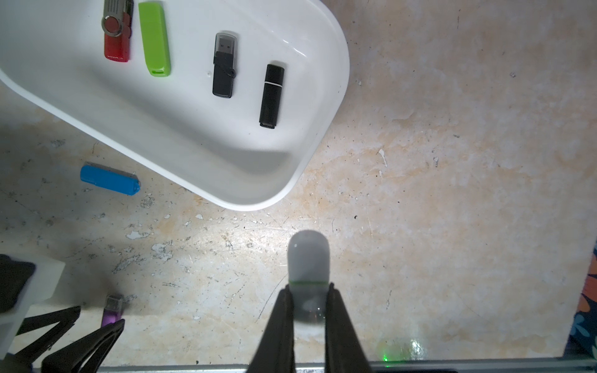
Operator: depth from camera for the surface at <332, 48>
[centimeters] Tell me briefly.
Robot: Around 16.7 centimeters.
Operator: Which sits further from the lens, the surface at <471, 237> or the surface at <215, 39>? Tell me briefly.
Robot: The surface at <471, 237>.
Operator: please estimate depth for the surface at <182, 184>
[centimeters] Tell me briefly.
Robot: It's roughly 16.3 centimeters from the lens.
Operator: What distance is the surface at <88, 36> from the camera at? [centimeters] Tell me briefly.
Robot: Close to 20.1 centimeters.
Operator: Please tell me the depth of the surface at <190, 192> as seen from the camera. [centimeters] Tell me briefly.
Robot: 23.3 centimeters or so.
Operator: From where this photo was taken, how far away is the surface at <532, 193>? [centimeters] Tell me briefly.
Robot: I'd estimate 26.0 centimeters.
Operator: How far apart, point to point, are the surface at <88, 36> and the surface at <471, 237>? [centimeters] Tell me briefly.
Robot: Approximately 46.9 centimeters.
